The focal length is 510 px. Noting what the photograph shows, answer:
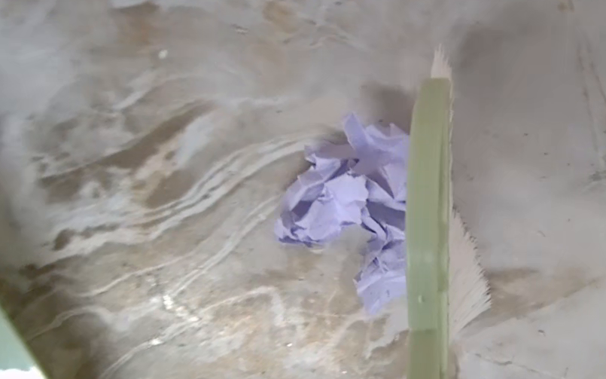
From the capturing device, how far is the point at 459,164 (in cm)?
19.7

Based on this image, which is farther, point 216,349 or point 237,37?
point 216,349

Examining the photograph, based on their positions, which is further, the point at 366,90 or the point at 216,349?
the point at 216,349

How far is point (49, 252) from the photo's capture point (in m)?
0.215

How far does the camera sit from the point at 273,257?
0.688 ft

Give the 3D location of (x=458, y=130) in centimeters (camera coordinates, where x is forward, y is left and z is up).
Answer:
(19.5, -6.2, 2.2)

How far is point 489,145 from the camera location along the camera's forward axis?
0.641 ft

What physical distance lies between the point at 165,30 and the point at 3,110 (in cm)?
6.1

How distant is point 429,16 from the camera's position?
0.621 feet

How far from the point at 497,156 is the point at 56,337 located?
0.612 feet

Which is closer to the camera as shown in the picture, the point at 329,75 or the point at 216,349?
the point at 329,75

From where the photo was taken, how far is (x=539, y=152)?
19.4 centimetres

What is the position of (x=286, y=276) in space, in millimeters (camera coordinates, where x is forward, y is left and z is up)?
(211, 5, -34)

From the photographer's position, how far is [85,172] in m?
0.209

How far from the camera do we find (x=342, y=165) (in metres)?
0.198

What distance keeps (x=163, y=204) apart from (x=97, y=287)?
0.135 feet

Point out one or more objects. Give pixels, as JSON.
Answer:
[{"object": "brush", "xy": [427, 184]}]
